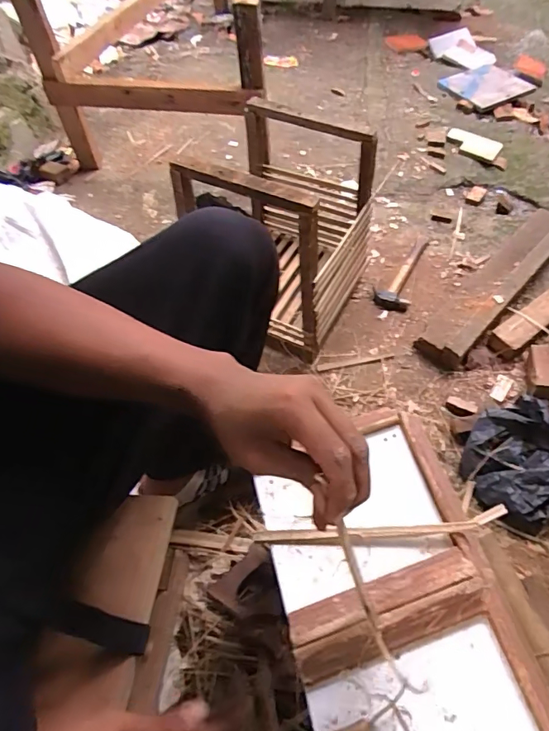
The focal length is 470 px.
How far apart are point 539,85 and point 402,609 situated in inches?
76.70

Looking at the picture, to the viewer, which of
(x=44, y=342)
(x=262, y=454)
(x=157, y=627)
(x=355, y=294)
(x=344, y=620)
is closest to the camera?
(x=262, y=454)

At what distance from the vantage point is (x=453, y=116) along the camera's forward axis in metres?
1.518

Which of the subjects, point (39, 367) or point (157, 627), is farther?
point (157, 627)

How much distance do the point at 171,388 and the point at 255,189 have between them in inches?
17.41

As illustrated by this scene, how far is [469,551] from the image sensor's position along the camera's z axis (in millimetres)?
468

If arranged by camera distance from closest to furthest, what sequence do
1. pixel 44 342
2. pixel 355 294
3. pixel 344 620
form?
1. pixel 44 342
2. pixel 344 620
3. pixel 355 294

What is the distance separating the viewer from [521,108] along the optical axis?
1.528 metres

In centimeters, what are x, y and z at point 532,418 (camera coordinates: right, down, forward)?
(46.2, 9.2, 82.0)

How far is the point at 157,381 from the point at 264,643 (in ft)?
1.712

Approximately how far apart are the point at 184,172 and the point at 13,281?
0.433 meters

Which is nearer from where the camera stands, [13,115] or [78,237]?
[78,237]

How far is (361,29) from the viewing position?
2014 millimetres

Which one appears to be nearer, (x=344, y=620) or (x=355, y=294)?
(x=344, y=620)

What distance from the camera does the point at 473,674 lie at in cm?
43.2

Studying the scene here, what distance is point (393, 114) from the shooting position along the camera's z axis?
1.523m

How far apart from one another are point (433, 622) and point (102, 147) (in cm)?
155.6

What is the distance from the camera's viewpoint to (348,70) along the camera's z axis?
1741mm

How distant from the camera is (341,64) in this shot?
1.749 metres

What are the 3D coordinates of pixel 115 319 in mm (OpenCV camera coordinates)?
(-131, -41, 400)

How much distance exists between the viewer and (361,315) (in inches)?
40.54

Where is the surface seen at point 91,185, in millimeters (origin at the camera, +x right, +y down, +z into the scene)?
(-529, -530, 1355)

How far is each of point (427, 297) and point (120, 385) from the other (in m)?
0.837
